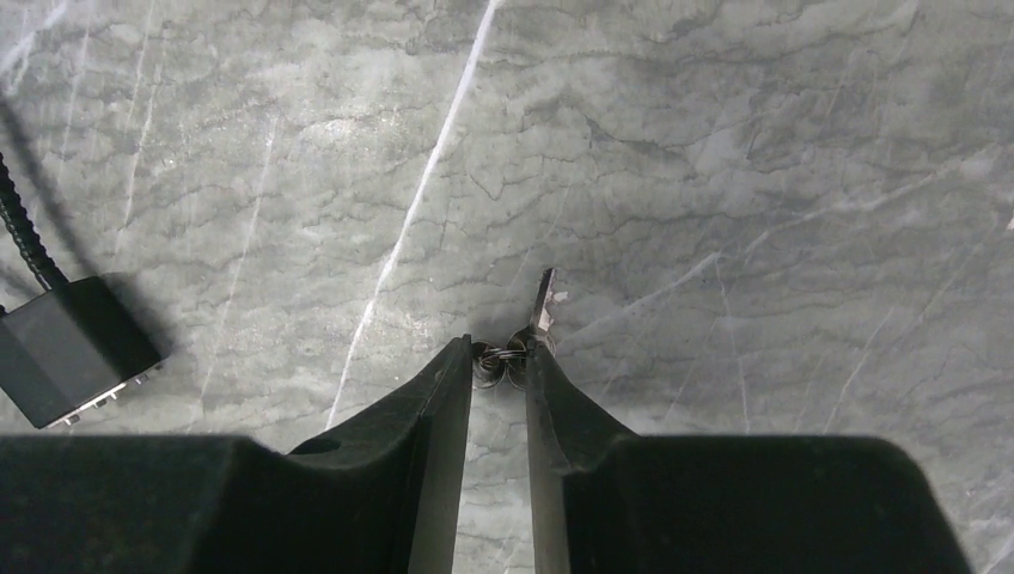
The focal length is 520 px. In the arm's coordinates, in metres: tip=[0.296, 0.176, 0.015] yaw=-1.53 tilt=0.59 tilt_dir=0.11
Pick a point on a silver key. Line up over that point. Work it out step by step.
Silver key: pixel (547, 297)
Spot straight below the gripper: (498, 341)
Error right in the image ≈ 0.015 m
Error up in the image ≈ 0.013 m
Image right, in the arm's axes = (cos(yaw), sin(yaw)) = (cos(-1.53), sin(-1.53)) = (0.041, -0.999)
Image up, in the arm's axes = (-sin(yaw), cos(yaw)) = (0.999, 0.041)
Move = error right × image right + error up × image up = 0.015 × (0.041, -0.999) + 0.013 × (0.999, 0.041) = (0.014, -0.014) m
Goal = tip + move = (0.296, 0.176) + (0.014, -0.014) = (0.310, 0.162) m
Distance to move = √(0.014² + (-0.014)²) = 0.01980 m
Lined up before the move (within 0.02 m)? 0.01980 < 0.02, so yes
